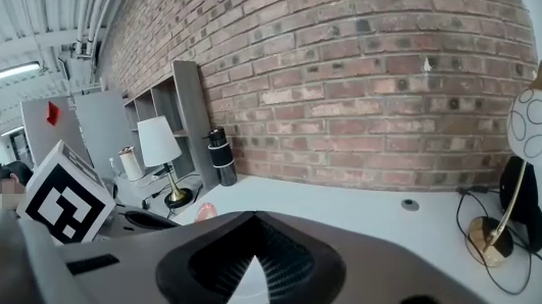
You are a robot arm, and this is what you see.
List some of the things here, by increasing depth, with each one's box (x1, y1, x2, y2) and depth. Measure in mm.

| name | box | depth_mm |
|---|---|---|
| pink object | [195, 203, 217, 222] | 202 |
| white lampshade lamp | [138, 116, 192, 209] | 525 |
| gray cubby shelf | [124, 61, 218, 191] | 603 |
| black bottle | [207, 128, 237, 187] | 609 |
| white paper towel roll | [119, 147, 143, 181] | 889 |

